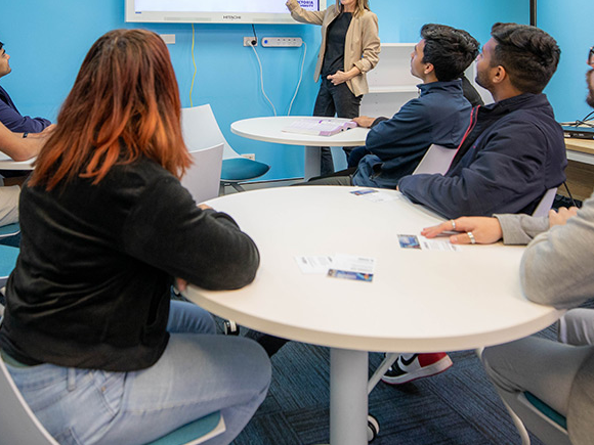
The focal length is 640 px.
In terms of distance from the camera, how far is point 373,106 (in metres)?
5.64

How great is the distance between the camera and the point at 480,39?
6.09m

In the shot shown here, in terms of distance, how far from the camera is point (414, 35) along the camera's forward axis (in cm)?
579

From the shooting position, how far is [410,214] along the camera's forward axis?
169 cm

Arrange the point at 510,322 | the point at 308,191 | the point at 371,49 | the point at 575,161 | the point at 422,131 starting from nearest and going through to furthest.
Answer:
the point at 510,322 → the point at 308,191 → the point at 422,131 → the point at 575,161 → the point at 371,49

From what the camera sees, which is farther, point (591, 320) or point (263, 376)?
point (591, 320)

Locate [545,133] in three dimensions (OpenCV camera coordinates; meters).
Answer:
(0.67, -0.24, 1.74)

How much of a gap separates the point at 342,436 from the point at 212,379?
406 mm

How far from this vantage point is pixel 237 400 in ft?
4.24

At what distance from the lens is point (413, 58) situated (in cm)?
266

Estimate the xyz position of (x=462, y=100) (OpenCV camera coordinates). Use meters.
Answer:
(0.65, -0.48, 2.49)

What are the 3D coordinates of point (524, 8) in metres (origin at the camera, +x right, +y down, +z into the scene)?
(2.21, -2.07, 6.16)

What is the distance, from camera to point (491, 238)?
144cm

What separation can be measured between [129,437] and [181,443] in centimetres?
9

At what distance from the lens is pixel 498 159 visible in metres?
1.70

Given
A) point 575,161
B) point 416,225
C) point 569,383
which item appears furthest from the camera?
point 575,161

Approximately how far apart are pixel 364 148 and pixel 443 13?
128 inches

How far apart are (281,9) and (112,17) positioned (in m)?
1.32

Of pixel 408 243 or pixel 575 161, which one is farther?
pixel 575 161

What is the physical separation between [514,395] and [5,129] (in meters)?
2.20

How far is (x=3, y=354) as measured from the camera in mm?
1229

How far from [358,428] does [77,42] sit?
4198 mm
